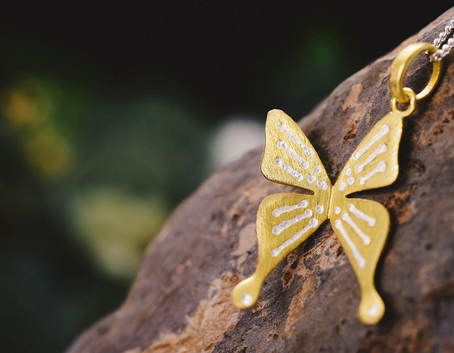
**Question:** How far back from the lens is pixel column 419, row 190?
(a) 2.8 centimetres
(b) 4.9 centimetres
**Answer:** b

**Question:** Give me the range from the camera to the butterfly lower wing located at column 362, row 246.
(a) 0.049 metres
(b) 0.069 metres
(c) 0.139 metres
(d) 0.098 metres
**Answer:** a

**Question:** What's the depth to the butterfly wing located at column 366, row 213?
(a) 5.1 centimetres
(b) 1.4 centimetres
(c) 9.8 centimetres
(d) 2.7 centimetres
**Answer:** a

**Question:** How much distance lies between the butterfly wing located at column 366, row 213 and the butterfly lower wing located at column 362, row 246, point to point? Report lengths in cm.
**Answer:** 0.4 centimetres

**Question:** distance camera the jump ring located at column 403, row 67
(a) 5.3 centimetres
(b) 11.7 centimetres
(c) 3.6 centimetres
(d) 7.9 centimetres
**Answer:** a

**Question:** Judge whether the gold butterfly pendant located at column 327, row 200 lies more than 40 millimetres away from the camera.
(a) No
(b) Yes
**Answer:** b

